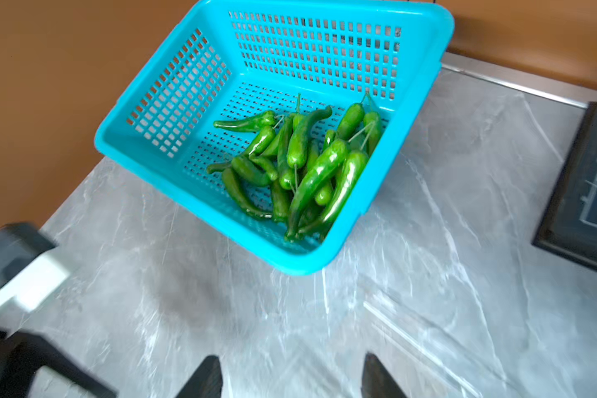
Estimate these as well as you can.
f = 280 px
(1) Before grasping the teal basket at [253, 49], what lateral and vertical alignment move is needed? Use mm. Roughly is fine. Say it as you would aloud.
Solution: Sixty millimetres to the left, one hundred three millimetres up.
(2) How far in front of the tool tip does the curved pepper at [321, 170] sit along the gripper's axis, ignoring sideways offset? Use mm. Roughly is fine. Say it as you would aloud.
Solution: One hundred ninety-four millimetres.
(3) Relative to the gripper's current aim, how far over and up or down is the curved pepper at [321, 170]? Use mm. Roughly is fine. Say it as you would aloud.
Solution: Twenty-eight millimetres to the right, one millimetre up.
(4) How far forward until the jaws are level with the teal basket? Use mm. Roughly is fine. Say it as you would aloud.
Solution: Four hundred sixteen millimetres.
